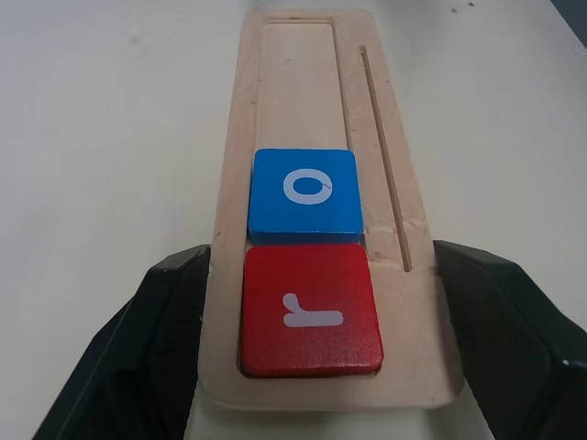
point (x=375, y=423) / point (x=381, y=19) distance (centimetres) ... 18.2
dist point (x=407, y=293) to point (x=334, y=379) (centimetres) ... 2.9
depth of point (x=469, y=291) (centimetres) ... 8.3
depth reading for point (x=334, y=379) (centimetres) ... 7.6
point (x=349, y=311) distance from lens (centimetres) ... 8.0
